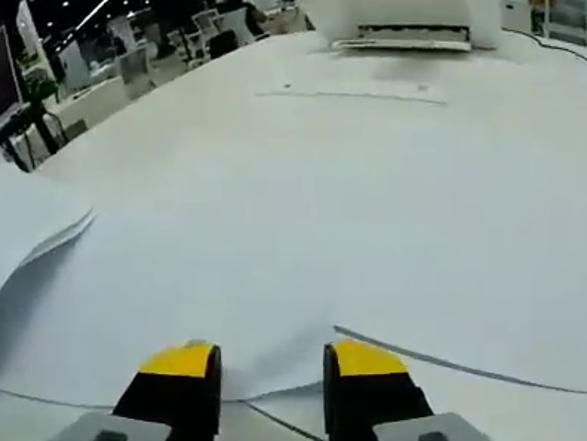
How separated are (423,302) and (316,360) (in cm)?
5.6

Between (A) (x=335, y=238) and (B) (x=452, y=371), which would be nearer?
(B) (x=452, y=371)

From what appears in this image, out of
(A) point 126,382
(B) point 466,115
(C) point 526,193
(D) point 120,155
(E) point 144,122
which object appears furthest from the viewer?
(E) point 144,122

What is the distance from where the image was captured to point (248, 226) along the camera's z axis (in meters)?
0.208

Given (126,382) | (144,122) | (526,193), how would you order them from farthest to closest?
(144,122) → (526,193) → (126,382)

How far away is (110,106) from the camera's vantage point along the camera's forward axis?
5.675ft

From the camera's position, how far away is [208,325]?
0.502 feet

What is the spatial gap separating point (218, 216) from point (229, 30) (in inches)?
90.18

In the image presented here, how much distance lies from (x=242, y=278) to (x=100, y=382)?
0.105 m

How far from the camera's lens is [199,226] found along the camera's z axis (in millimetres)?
220

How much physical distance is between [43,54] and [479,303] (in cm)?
387.9

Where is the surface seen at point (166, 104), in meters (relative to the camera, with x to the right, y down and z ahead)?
(-0.253, -0.232, 0.559)

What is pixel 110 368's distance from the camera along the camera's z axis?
0.454 ft

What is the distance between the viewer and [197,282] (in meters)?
0.178

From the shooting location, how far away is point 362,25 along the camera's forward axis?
57.7cm

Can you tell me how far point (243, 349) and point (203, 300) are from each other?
0.140ft

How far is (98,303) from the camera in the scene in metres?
0.179

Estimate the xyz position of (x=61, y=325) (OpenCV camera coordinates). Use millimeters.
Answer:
(-162, 78, 168)

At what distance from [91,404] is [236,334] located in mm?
94

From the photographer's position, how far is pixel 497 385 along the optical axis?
0.311 ft

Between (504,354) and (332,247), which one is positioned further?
(332,247)

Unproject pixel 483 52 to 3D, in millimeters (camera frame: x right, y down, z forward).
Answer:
(353, -294, 427)

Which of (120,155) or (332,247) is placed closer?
(332,247)
